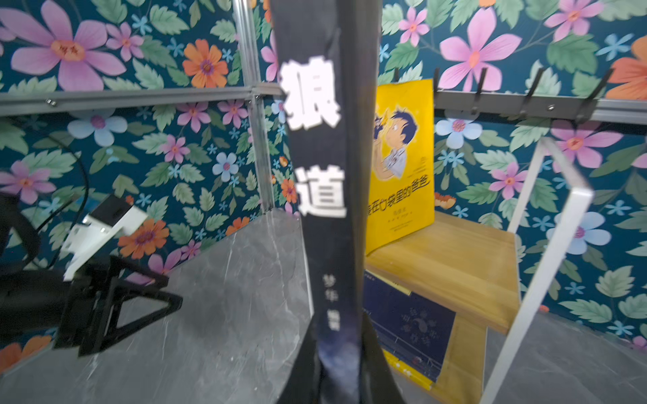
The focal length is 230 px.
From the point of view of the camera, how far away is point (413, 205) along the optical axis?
359 millimetres

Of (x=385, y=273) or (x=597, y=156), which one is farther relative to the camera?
(x=597, y=156)

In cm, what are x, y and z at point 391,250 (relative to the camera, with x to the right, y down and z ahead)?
(8.5, 7.5, 33.8)

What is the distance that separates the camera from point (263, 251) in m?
0.65

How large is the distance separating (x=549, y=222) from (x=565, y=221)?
384 millimetres

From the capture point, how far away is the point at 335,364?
0.07m

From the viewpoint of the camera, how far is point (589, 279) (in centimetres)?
45.7

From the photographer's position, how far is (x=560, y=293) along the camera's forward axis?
1.613 feet

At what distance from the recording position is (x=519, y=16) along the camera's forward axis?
1.242 feet

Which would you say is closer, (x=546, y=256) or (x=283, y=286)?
(x=546, y=256)

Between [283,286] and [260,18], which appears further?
[260,18]

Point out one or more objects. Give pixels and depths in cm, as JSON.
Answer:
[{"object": "yellow cartoon cover", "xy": [403, 164], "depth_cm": 33.6}]

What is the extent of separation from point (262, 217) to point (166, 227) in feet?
0.88

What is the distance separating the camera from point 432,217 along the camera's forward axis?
1.249ft

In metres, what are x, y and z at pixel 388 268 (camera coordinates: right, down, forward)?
(0.074, 0.091, 0.305)

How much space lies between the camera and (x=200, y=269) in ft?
1.92

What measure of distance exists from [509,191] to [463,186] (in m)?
0.08

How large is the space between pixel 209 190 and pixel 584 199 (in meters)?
0.78
